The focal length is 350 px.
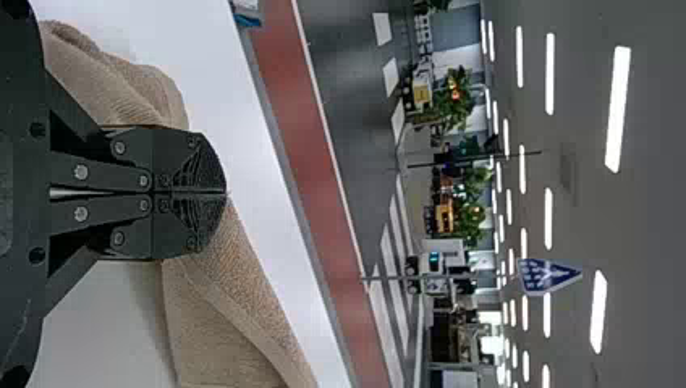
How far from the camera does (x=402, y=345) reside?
5455 millimetres

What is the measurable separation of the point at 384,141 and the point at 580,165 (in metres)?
2.84

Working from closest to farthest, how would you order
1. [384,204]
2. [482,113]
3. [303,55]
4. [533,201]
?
[303,55], [384,204], [533,201], [482,113]

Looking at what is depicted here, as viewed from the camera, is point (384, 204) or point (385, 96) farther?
point (385, 96)

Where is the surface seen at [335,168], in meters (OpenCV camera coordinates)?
(-0.070, -0.223, 3.312)

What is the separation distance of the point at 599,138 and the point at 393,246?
3.13 m

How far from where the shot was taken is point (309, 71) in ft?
9.62

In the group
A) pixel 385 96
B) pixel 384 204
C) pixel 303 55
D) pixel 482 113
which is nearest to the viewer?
pixel 303 55

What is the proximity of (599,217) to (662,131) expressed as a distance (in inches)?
70.32

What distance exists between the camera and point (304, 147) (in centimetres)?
269.4

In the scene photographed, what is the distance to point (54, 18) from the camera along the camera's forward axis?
0.26 metres

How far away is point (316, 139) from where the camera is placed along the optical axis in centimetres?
293.3

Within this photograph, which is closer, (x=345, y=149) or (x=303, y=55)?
(x=303, y=55)

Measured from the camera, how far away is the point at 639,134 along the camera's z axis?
3.15 meters

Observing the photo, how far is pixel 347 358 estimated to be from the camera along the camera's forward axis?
3.08 m

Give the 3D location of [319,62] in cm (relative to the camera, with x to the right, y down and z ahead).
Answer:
(-21.5, -118.9, 318.7)

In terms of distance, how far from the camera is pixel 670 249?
289.1cm

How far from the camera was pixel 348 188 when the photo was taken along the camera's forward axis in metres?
3.67

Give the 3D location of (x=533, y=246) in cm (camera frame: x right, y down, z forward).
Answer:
(456.1, 129.9, 836.8)

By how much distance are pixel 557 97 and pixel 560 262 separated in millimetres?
2837

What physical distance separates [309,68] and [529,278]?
2.66 meters

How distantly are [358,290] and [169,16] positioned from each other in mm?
3488

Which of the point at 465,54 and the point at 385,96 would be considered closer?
the point at 385,96
